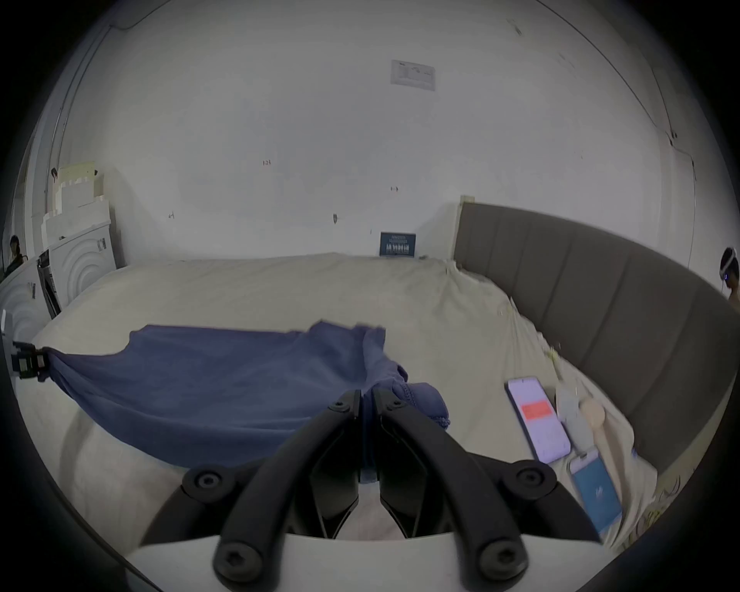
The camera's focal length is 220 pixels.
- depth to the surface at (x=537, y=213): 0.462 m.
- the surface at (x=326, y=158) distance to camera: 0.858 m.
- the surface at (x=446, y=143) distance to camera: 0.854 m.
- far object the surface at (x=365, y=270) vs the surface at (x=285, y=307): The surface at (x=365, y=270).
